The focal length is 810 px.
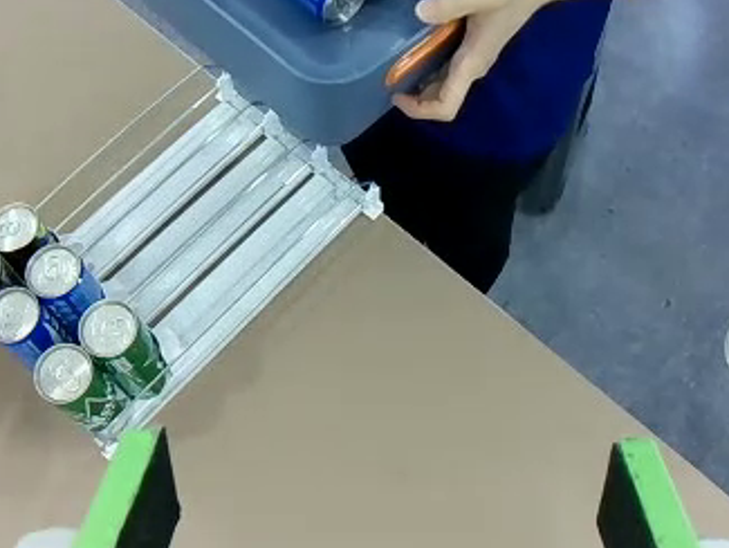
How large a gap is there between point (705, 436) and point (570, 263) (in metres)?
0.498

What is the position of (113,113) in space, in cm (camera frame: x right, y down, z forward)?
(-29.7, -18.7, 90.9)

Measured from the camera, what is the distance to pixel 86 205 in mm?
859

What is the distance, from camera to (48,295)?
2.174 feet

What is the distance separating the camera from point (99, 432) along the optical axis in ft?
2.370

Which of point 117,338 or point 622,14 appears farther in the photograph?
point 622,14

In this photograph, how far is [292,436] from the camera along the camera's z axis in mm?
753

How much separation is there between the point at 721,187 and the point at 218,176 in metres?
1.460

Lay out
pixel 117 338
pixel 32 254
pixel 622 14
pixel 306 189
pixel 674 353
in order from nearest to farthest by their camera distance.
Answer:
pixel 117 338
pixel 32 254
pixel 306 189
pixel 674 353
pixel 622 14

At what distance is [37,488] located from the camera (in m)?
0.731

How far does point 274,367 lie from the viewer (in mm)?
783

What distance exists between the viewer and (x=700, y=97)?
1992 mm

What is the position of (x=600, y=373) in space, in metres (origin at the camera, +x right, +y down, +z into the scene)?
(0.511, 0.220, 1.703)

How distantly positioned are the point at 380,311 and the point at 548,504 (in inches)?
9.88

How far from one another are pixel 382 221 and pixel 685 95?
1476mm

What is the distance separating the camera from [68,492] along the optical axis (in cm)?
73.0

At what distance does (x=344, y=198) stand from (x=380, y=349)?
0.556 ft

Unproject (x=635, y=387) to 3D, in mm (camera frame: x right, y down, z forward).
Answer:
(590, 251, 1687)

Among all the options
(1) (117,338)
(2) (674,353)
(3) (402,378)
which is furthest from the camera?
(2) (674,353)

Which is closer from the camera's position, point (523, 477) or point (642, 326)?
point (523, 477)

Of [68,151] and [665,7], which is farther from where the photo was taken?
[665,7]

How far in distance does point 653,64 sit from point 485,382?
1575mm

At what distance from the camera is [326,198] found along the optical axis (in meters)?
0.855
